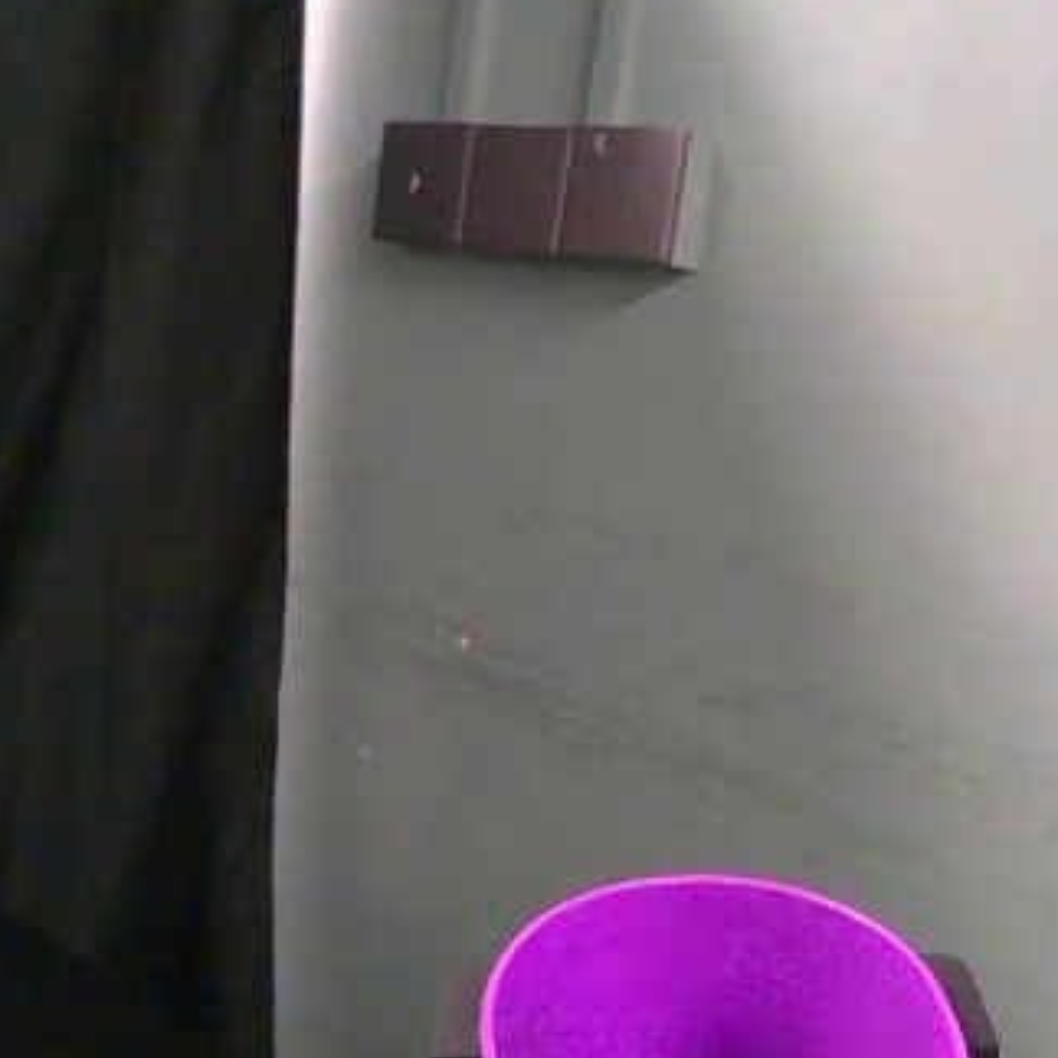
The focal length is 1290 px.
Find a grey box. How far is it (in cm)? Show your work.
Pixel: (427, 158)
Edges: (414, 242), (429, 122)
Apparent span = sqrt((429 - 414)^2 + (242 - 122)^2) = 121 px
True span: about 8.8 cm
Distance = focal length * true span / apparent span = 1290 * 8.8 / 121 = 93.8 cm
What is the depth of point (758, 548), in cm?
83.9
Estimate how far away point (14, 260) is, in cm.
87.9
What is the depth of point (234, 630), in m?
0.97
